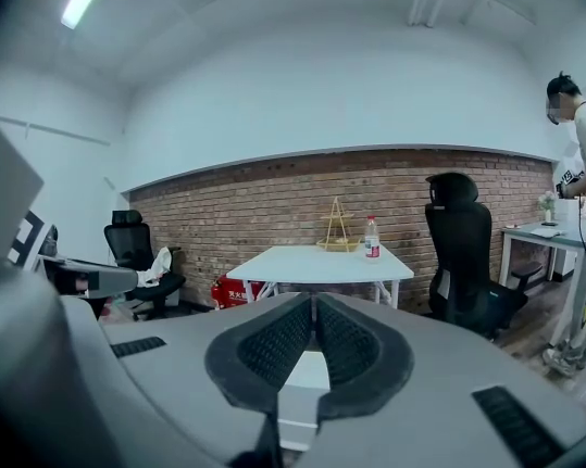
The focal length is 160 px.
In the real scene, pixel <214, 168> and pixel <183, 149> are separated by 0.44 meters, point to point.
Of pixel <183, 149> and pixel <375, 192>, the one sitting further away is pixel <183, 149>.
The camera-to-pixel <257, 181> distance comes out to 1.28 meters.
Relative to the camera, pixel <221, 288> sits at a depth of 1.33 meters.
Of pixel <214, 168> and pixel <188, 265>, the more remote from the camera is pixel <188, 265>.
